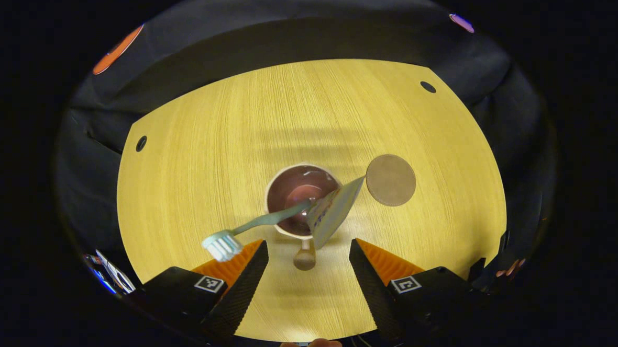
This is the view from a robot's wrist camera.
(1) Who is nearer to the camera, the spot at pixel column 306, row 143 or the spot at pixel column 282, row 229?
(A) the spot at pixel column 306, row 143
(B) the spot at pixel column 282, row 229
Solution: B
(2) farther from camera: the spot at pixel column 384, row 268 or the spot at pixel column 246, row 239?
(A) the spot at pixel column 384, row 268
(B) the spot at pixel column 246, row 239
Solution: B
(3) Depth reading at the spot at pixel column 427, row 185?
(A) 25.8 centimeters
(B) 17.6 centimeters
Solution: A
